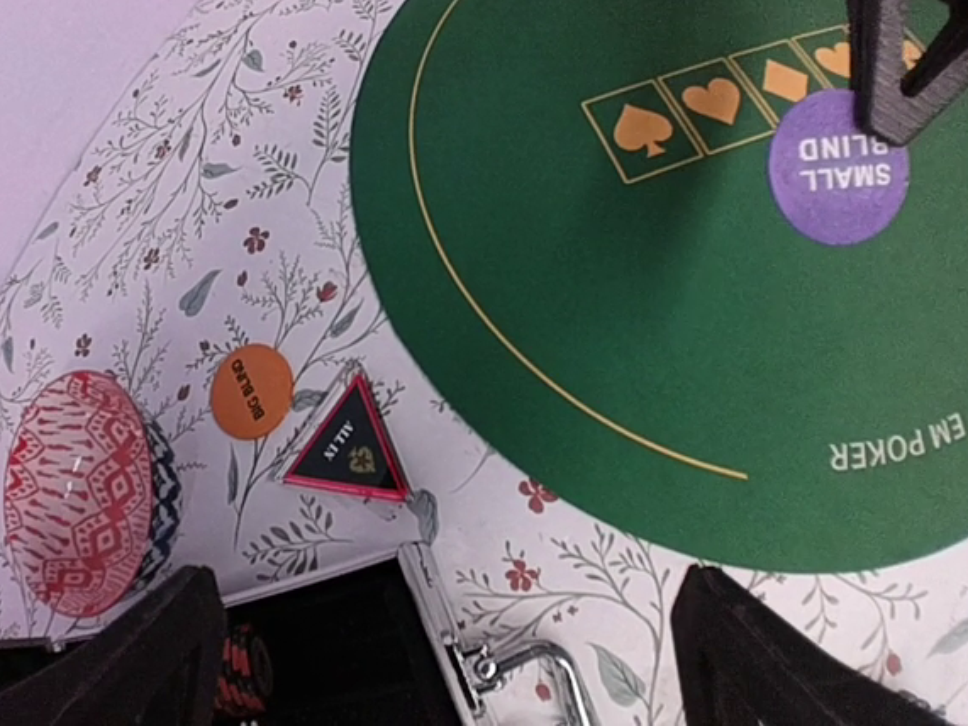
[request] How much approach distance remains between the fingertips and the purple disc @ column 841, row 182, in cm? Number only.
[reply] 8
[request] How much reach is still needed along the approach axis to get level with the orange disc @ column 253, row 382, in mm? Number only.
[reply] 169
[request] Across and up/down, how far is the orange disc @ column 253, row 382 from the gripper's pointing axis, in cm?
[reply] left 10, down 6
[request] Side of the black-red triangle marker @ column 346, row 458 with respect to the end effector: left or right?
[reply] left
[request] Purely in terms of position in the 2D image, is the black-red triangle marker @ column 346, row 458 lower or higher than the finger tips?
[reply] higher
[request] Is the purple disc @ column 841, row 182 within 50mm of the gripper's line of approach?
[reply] nope
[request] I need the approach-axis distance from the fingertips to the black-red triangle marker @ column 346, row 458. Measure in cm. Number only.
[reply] 13
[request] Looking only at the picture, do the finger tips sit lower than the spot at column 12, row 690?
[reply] nope
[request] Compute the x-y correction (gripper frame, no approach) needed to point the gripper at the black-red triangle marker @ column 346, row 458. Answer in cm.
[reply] left 4, down 8
